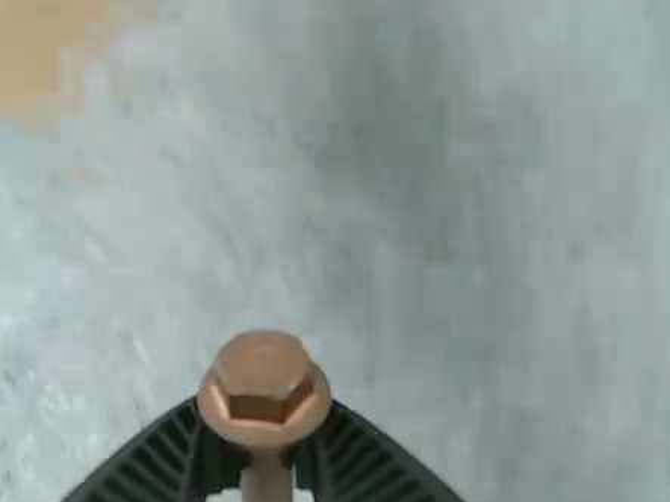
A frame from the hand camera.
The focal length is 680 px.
spatial distance the copper bolt at pixel (263,386) to point (204,248) = 16.6 cm.
closer: the copper bolt at pixel (263,386) or point (204,248) = The copper bolt at pixel (263,386).
closest to lens, point (6,334) or point (214,419) = Point (214,419).
sensor-to-point (629,241) distance = 24.7 cm.
